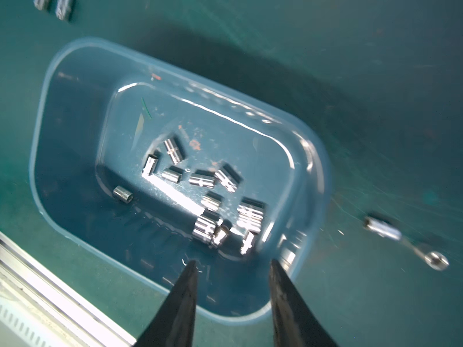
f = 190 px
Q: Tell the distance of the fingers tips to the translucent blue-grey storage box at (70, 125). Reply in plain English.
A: 20.5 centimetres away.
